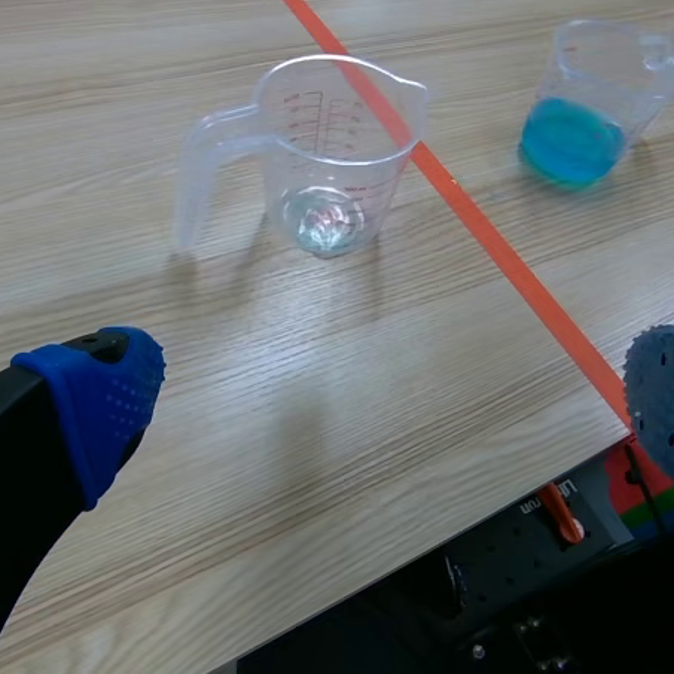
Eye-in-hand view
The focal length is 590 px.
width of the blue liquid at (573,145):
7.2 centimeters
